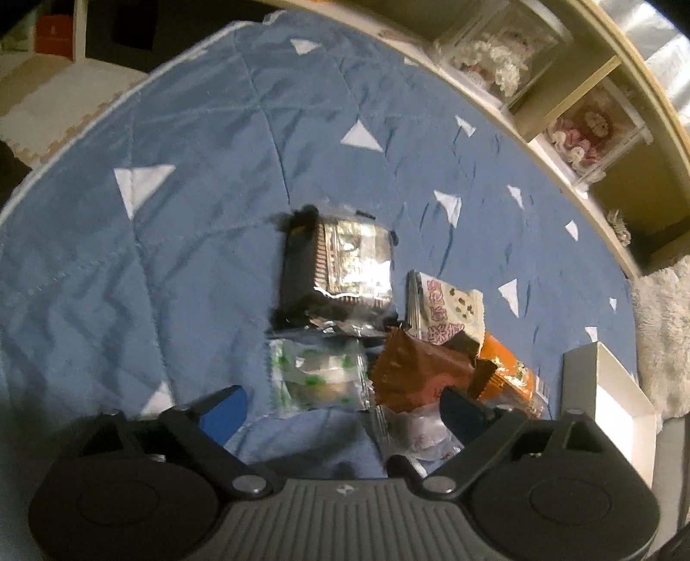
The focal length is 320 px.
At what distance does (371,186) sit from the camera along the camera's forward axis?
0.240 meters

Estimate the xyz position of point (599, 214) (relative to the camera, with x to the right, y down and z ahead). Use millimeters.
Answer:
(561, -221, 516)

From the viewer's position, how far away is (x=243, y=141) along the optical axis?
0.195 meters

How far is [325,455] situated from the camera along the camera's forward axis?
172 millimetres

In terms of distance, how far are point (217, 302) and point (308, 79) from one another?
0.239 metres

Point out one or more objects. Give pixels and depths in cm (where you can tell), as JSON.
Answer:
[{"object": "shelf", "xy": [573, 82]}, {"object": "foil snack pack", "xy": [345, 263], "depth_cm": 17.6}]

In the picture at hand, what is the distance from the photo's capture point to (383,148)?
25.9 cm

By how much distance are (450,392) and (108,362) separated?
0.531ft

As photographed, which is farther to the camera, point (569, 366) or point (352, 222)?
point (569, 366)

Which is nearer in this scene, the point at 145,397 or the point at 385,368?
the point at 145,397

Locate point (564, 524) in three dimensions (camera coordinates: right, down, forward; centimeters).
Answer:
(4.1, 3.9, 4.0)

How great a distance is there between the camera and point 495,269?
0.286 m

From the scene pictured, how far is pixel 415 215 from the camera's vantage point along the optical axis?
0.254 metres

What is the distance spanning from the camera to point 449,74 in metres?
0.393

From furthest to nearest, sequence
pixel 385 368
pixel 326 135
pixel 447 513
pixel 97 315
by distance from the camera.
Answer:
pixel 326 135, pixel 385 368, pixel 97 315, pixel 447 513

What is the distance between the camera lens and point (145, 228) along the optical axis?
0.492 feet

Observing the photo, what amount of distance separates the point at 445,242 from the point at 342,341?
0.144 metres

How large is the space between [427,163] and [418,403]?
22.5 cm
